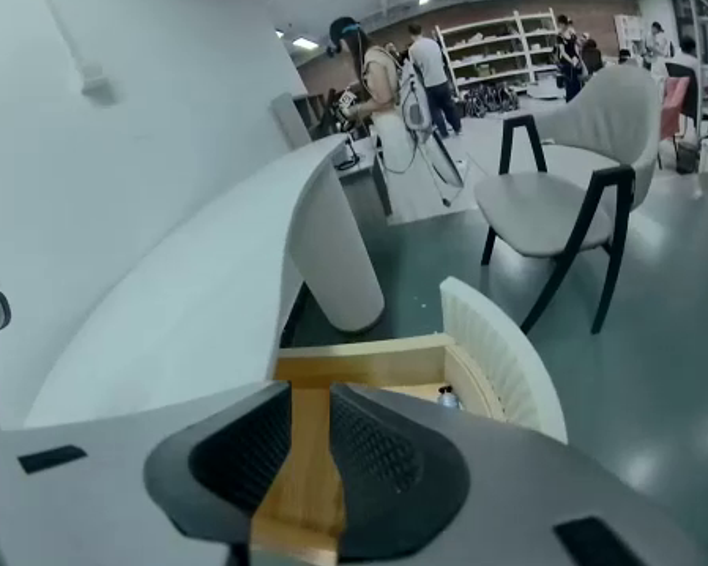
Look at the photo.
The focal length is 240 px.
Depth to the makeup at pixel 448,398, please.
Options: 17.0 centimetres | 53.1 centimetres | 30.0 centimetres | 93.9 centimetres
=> 30.0 centimetres
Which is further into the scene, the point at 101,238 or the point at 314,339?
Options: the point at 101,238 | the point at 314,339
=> the point at 314,339
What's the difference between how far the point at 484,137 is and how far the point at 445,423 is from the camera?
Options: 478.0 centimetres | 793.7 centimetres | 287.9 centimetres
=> 287.9 centimetres
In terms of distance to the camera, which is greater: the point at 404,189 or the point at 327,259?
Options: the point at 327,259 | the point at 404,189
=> the point at 404,189
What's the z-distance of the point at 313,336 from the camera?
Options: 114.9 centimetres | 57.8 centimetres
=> 114.9 centimetres
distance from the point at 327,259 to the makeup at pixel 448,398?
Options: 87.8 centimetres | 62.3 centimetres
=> 62.3 centimetres
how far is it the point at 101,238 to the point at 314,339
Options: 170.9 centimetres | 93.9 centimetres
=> 93.9 centimetres
